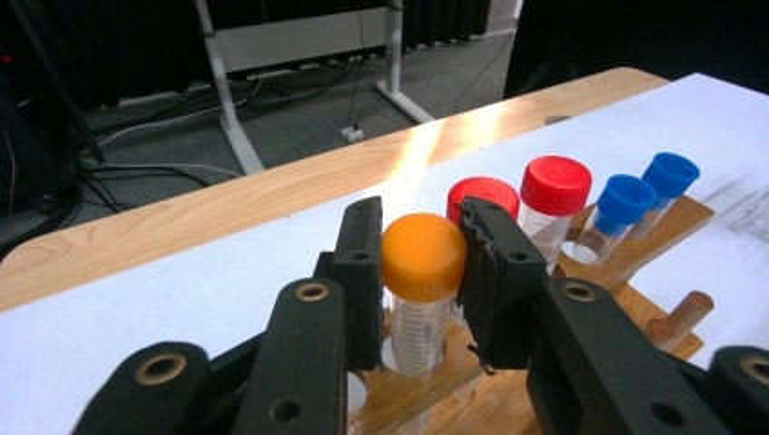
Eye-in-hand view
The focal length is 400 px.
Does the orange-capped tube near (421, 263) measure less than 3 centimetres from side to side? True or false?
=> True
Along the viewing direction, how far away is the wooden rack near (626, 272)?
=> 16.2 centimetres from the camera.
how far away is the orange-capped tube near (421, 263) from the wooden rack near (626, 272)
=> Straight line: 12.1 centimetres.
